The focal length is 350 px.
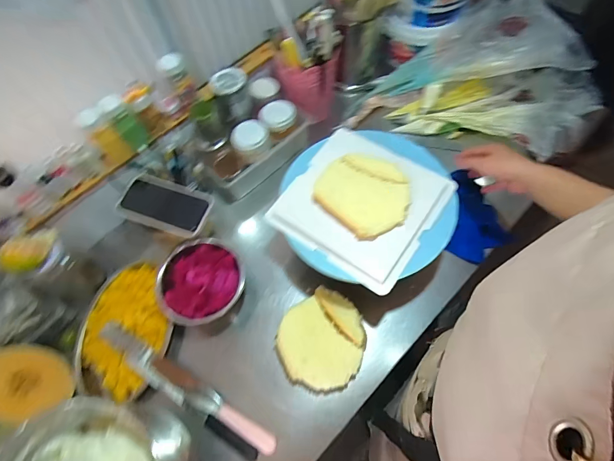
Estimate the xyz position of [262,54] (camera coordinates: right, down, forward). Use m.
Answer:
(-0.094, -0.375, 0.750)

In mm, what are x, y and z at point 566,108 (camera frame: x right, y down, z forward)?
(570, -267, 772)

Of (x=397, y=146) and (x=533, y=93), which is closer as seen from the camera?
(x=397, y=146)

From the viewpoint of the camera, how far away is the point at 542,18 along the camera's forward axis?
0.696 metres

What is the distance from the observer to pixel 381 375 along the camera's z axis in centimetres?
60.9

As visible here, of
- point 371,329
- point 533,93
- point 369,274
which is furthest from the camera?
point 533,93

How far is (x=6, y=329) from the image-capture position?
589mm

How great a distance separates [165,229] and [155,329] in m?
0.183

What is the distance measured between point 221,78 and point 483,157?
500 mm

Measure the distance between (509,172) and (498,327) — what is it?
36.8 cm

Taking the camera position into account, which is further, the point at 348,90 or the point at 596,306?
the point at 348,90

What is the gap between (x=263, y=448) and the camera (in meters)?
0.558

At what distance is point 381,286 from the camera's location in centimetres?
53.8

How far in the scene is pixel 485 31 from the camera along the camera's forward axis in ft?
2.514

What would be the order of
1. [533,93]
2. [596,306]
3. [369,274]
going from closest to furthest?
[596,306] < [369,274] < [533,93]

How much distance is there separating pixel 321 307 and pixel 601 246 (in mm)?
454

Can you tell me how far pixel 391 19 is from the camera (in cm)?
81.0

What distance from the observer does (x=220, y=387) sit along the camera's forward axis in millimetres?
602

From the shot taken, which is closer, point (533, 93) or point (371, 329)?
point (371, 329)

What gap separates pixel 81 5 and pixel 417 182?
0.571 m

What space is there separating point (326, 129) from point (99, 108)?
474 millimetres

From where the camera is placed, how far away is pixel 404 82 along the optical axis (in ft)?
2.761

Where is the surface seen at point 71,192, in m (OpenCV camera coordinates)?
(-0.432, -0.069, 0.645)
